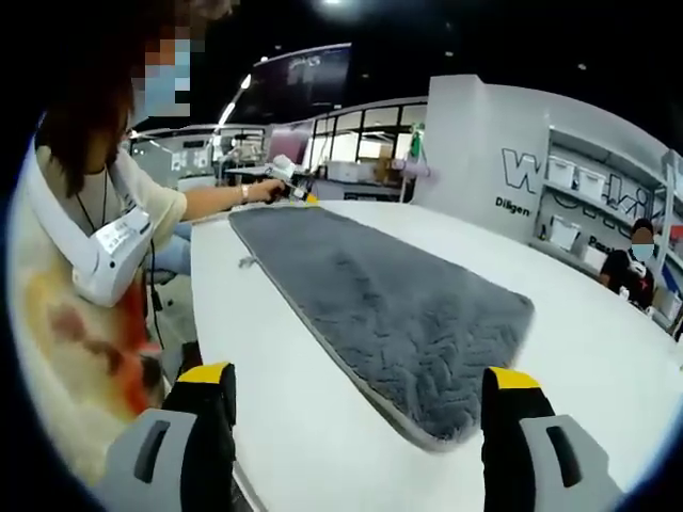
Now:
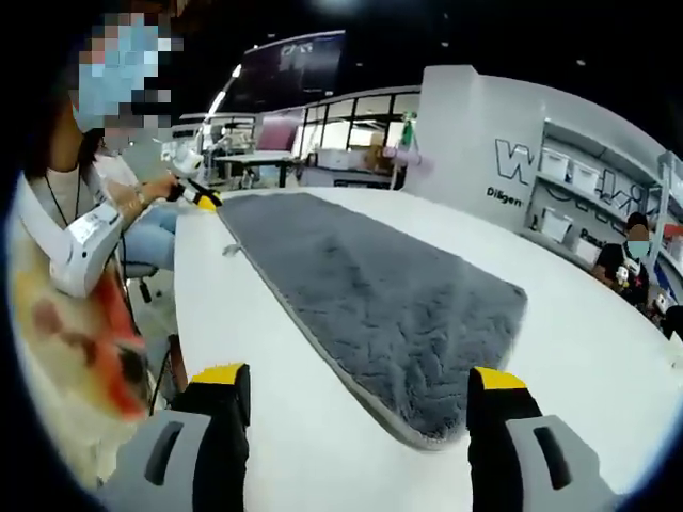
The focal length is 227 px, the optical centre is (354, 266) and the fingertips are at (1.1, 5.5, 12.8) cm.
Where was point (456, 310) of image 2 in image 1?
[463, 320]
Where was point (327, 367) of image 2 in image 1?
[342, 374]
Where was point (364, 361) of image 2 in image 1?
[377, 368]
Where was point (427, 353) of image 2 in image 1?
[437, 361]
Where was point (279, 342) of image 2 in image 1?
[296, 350]
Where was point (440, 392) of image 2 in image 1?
[449, 397]
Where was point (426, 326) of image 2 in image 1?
[434, 336]
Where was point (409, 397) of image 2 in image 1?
[420, 401]
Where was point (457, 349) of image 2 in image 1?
[464, 357]
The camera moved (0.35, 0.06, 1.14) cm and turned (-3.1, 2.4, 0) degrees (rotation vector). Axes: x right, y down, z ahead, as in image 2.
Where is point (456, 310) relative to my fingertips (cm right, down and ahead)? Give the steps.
Match in image 1: (463, 320)
Lens distortion: small
Corrected for the turn = (463, 320) rotated by (3.1, -2.4, 0) degrees = (450, 306)
Disparity in x = 450 - 456 = -6 px, too small to triangulate
Estimated depth ~ 23.0 cm
Right of the camera ~ 11.3 cm
Down from the camera ~ 5.0 cm
From the fingertips = (right, down, depth) - fingertips = (11.3, 5.0, 23.0) - (1.1, 5.5, 12.8) = (10.2, -0.5, 10.2) cm
Between the fingers? no
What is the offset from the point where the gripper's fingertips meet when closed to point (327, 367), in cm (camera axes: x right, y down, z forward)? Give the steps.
Match in image 1: (342, 374)
Lens distortion: small
Corrected for the turn = (342, 374) rotated by (3.1, -2.4, 0) degrees = (333, 360)
Disparity in y = 360 - 367 = -7 px, too small to triangulate
Estimated depth ~ 15.6 cm
Right of the camera ~ -2.0 cm
Down from the camera ~ 7.6 cm
From the fingertips = (right, down, depth) - fingertips = (-2.0, 7.6, 15.6) - (1.1, 5.5, 12.8) = (-3.1, 2.1, 2.8) cm
Between the fingers? no
